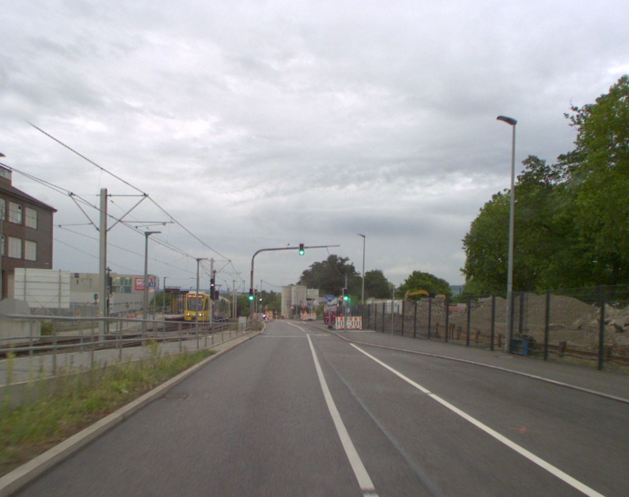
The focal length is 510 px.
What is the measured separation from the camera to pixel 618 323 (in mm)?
32866

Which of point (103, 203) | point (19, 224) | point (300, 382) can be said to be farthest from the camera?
point (19, 224)

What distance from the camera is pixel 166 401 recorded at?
26.9 feet

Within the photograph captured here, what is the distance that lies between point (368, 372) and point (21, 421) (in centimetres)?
812

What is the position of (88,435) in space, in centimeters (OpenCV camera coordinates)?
(-269, 217, 560)

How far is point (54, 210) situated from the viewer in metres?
73.5

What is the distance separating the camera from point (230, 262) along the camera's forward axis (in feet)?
185

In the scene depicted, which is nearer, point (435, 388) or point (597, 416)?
point (597, 416)

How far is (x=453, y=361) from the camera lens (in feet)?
48.6

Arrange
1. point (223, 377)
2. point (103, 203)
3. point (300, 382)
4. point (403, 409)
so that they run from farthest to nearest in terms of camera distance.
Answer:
point (103, 203) > point (223, 377) > point (300, 382) > point (403, 409)

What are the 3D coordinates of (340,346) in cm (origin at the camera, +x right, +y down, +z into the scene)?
(98, 410, 2128)

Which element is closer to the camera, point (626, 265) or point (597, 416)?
point (597, 416)

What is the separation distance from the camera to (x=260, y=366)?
540 inches

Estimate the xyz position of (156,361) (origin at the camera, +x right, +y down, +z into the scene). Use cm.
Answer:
(-382, 267, 1174)

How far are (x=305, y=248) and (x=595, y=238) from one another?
29.9m

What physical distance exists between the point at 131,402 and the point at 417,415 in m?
4.30

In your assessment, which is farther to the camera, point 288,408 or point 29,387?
point 288,408

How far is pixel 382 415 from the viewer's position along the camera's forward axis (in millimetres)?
7171

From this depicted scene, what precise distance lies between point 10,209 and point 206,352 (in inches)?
2284

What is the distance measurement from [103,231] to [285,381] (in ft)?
54.7

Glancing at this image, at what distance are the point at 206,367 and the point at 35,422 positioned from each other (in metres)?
8.04

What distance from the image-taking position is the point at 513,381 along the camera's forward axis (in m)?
10.8

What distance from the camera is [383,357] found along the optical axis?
16207 millimetres
